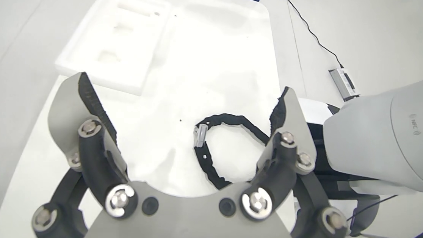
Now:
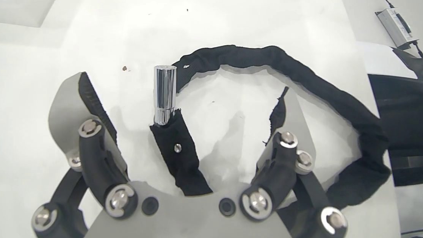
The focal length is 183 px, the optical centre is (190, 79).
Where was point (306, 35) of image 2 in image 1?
[259, 109]
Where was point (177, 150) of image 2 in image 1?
[204, 156]
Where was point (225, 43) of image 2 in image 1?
[223, 111]
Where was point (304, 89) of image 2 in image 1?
[254, 135]
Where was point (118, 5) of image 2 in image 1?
[176, 87]
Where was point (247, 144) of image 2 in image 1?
[229, 157]
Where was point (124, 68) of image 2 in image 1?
[180, 120]
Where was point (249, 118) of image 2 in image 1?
[231, 146]
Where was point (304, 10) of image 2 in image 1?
[260, 96]
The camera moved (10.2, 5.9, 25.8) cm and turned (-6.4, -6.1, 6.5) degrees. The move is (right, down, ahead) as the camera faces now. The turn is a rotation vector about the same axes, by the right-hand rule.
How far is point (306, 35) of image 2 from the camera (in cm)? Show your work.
In image 1: (259, 109)
Lens distortion: small
Without the rotation = (259, 109) rotated by (6.4, 6.1, -6.5) degrees = (283, 80)
Disparity in y = 80 − 35 = 45 px
Pixels from centre = 80 − 79 = 1 px
Depth = (focal length × move down − pixels from centre × move ahead) ÷ disparity = (183 × 5.9 − 1 × 25.8) ÷ 45 = (1079.7 − 25.8) ÷ 45 = 1053.9 ÷ 45 = 23.4 cm
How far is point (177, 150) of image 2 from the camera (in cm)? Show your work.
In image 1: (204, 156)
Lens distortion: small
Without the rotation = (204, 156) rotated by (6.4, 6.1, -6.5) degrees = (230, 131)
Disparity in x = 230 − 177 = 53 px
Pixels from centre = 230 − 190 = 40 px
Depth = (focal length × move right − pixels from centre × move ahead) ÷ disparity = (183 × 10.2 − 40 × 25.8) ÷ 53 = (1866.6 − 1032) ÷ 53 = 834.6 ÷ 53 = 15.7 cm
